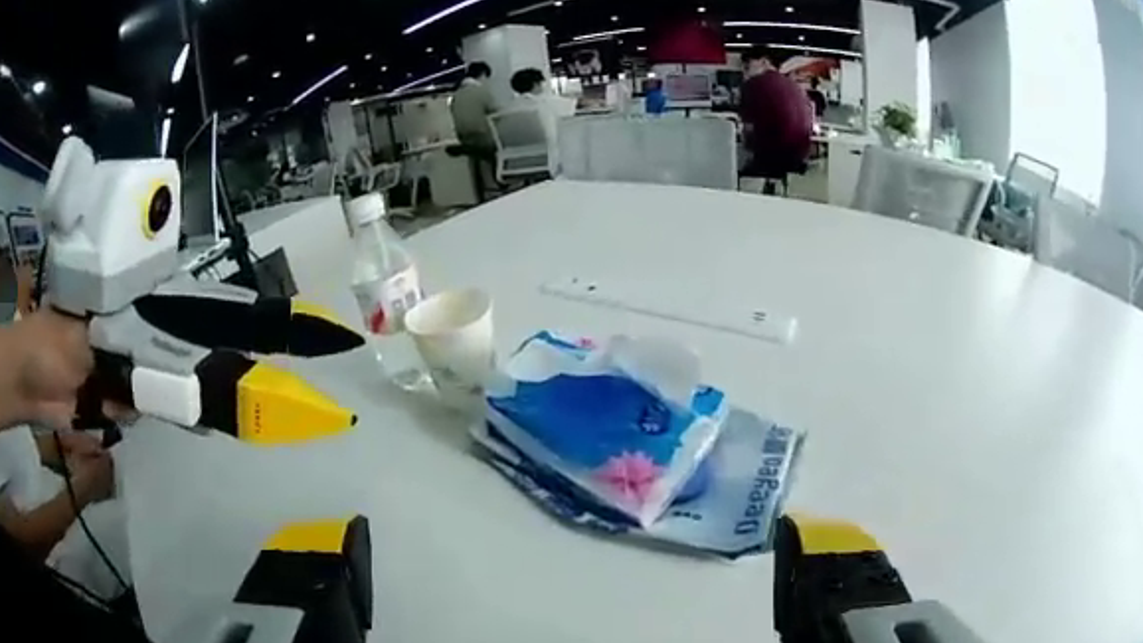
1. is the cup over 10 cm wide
No.
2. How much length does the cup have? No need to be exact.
Around 10 cm.
